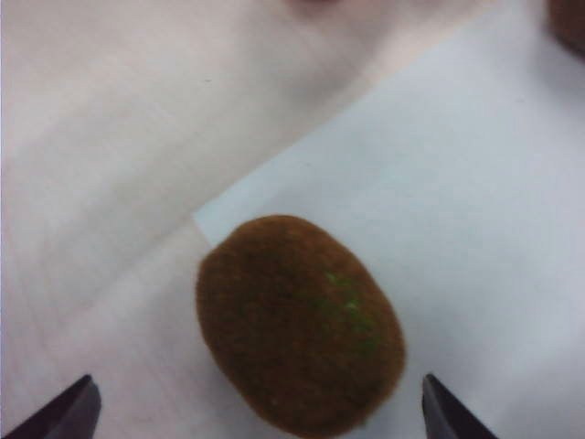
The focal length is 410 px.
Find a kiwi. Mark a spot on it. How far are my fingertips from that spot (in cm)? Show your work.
Where the fingertips would meet: at (258, 380), depth ≈ 9.6 cm
Kiwi: at (302, 328), depth ≈ 11.2 cm
Ahead = object depth - fingertip depth = 11.2 - 9.6 = 1.6 cm
Right of the fingertips ≈ 1.0 cm
Down from the fingertips ≈ -0.7 cm
Distance = √(ahead² + right² + down²) = √(1.6² + 1.0² + (-0.7)²) = 2.0 cm
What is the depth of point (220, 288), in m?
0.123
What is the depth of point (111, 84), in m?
0.213
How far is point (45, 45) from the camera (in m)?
0.228
